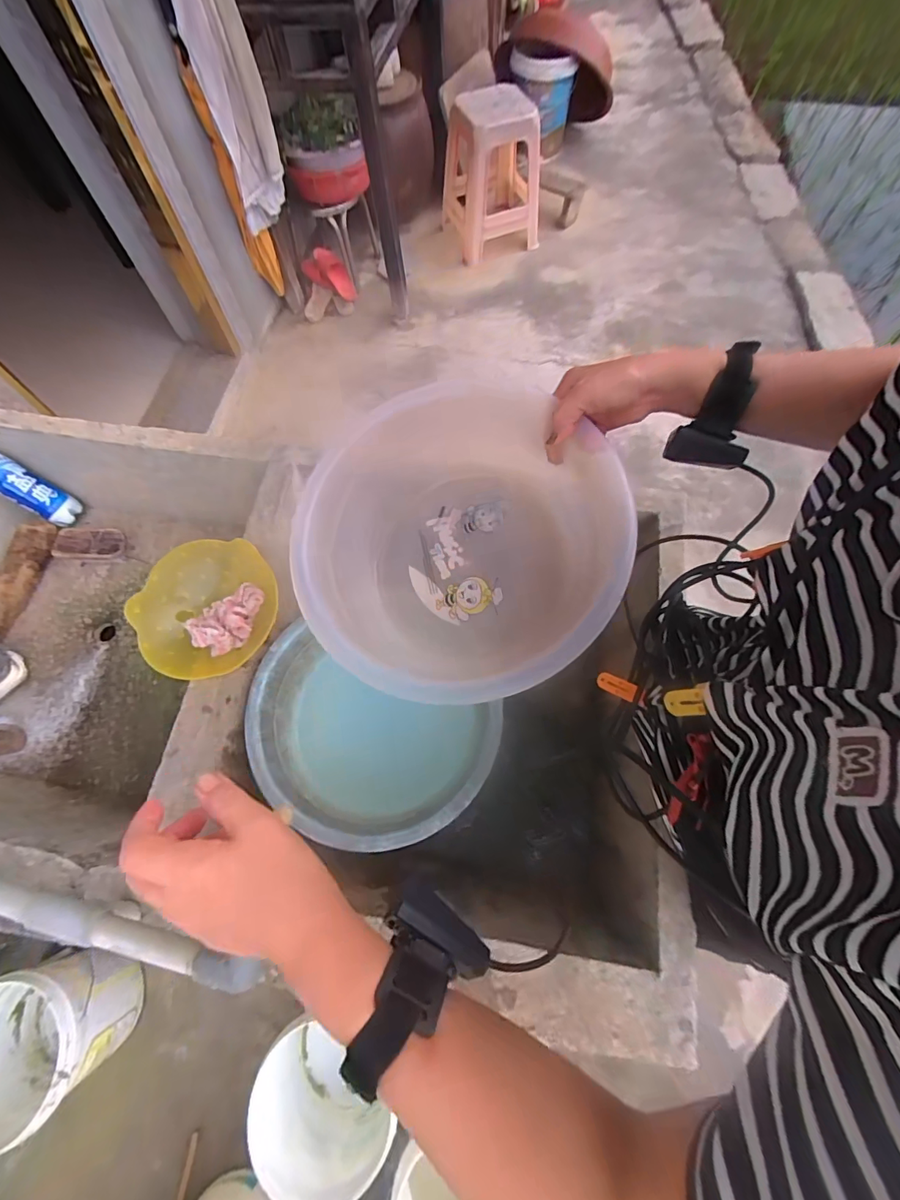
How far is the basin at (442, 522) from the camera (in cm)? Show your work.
Edge pixels: (289, 541), (637, 541)
Real span ~ 39.2 cm
Apparent span = 637 - 289 = 348 px
Focal length ~ 460 px
Distance from the camera = focal length * real span / apparent span = 460 * 39.2 / 348 = 51.8 cm
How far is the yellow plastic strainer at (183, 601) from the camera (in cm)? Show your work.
Edge pixels: (123, 610), (277, 610)
Real span ~ 20.5 cm
Apparent span = 277 - 123 = 154 px
Distance from the camera = focal length * real span / apparent span = 460 * 20.5 / 154 = 61.2 cm
